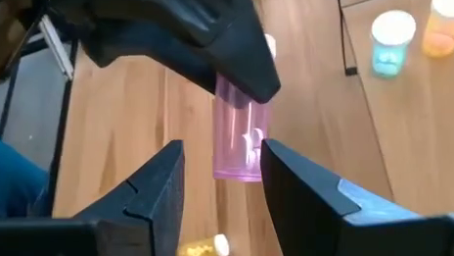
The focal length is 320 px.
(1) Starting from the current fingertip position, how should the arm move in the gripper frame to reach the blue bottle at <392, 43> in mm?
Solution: right 125, then up 14, then forward 122
